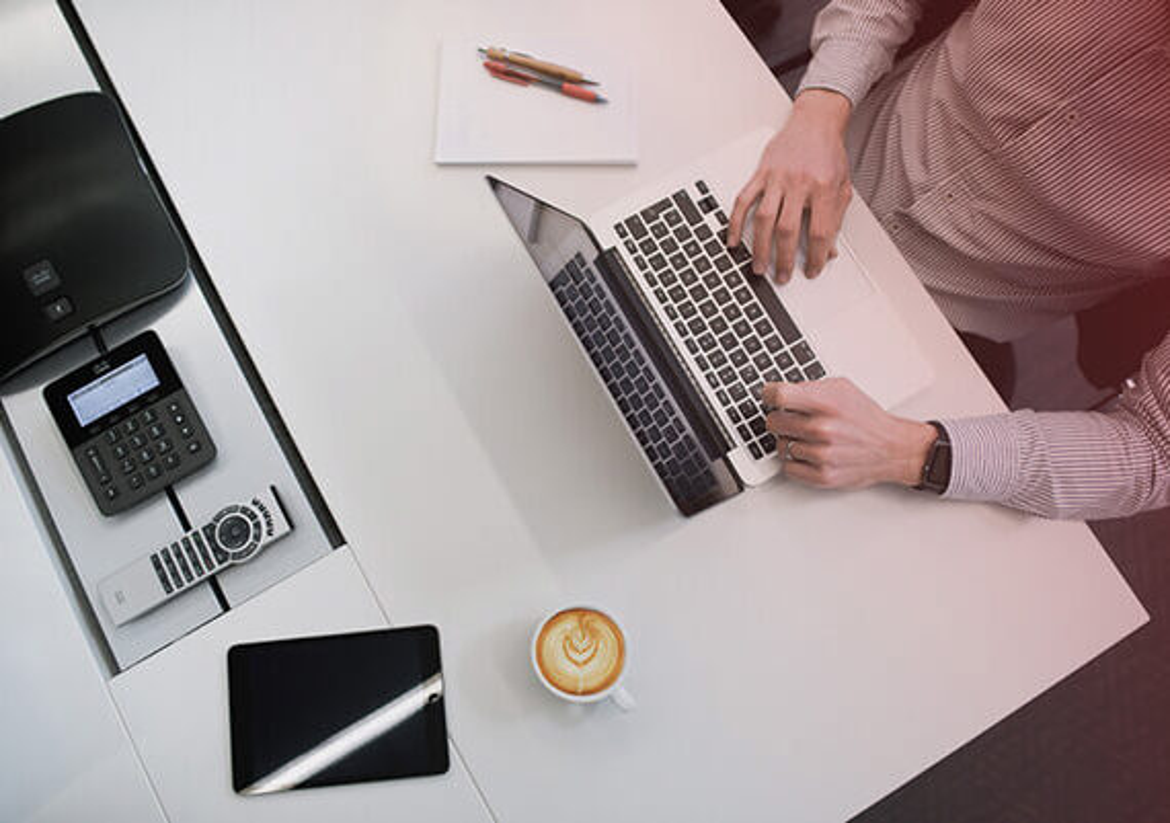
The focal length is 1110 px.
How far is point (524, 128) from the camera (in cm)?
123.5
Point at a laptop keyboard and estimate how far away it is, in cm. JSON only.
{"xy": [717, 308], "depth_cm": 116.0}
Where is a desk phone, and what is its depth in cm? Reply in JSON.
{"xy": [130, 423], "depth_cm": 116.5}
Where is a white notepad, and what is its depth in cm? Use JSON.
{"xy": [534, 109], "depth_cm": 123.9}
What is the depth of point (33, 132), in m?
1.225
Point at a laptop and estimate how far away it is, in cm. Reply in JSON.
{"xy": [707, 323], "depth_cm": 115.5}
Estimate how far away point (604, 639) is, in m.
1.090
